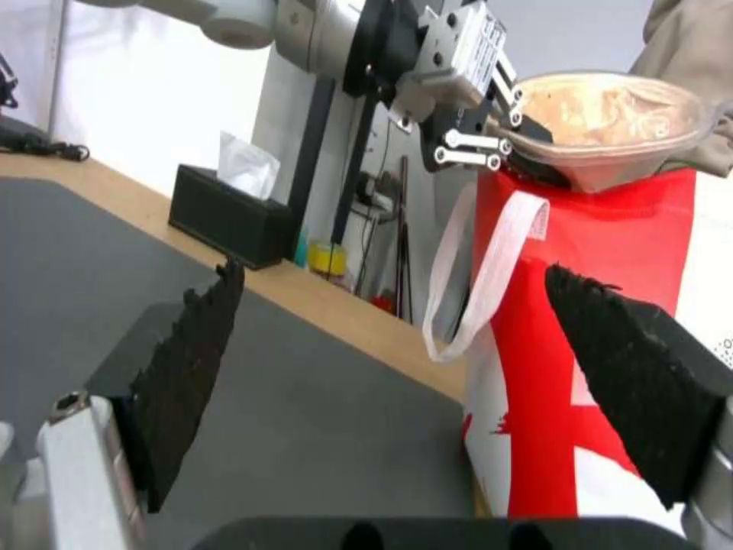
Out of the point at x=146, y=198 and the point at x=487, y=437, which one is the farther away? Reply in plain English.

The point at x=146, y=198 is farther.

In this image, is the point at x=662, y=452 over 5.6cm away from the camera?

Yep.

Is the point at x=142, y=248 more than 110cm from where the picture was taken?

Nope.

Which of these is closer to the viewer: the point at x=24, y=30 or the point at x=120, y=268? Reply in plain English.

The point at x=120, y=268 is closer to the camera.

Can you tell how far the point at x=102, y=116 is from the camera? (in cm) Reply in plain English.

Roughly 93.1cm.

